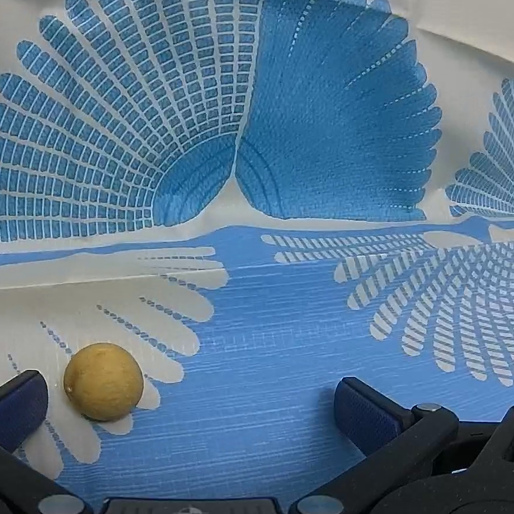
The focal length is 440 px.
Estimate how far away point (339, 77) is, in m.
0.21
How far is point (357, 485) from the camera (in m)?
0.06
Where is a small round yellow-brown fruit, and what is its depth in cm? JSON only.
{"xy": [102, 379], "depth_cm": 13.6}
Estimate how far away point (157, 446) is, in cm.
13.2
